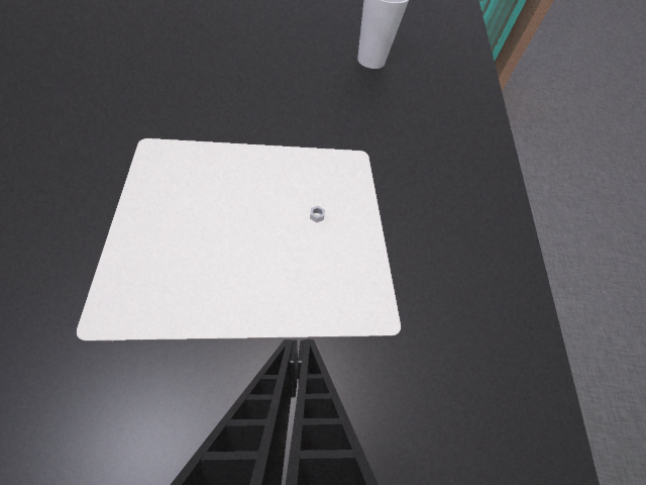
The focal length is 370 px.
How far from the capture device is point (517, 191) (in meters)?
0.494

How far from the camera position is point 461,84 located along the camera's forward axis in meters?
0.632

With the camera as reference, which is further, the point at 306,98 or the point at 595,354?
the point at 595,354

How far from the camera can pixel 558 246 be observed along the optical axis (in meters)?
1.621

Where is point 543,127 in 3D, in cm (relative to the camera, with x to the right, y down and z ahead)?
(128.7, -66.9, 213.5)

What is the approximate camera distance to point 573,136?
6.959 feet

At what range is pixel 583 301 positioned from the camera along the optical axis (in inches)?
57.77

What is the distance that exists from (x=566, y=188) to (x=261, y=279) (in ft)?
6.538

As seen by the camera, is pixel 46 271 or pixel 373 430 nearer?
pixel 373 430

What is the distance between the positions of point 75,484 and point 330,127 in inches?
18.12

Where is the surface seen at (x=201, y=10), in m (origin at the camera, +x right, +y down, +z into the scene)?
(-0.217, -0.416, 0.663)

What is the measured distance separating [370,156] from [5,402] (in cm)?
44.4

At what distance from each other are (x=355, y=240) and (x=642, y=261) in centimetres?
185.3

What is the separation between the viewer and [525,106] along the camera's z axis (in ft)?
7.353

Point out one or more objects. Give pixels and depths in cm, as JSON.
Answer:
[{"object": "nut", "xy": [319, 211], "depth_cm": 42.3}, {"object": "cup", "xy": [379, 30], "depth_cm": 56.9}]

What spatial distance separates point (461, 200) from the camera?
470 millimetres

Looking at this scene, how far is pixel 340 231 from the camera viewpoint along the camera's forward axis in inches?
16.34

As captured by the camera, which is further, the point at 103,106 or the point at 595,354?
the point at 595,354
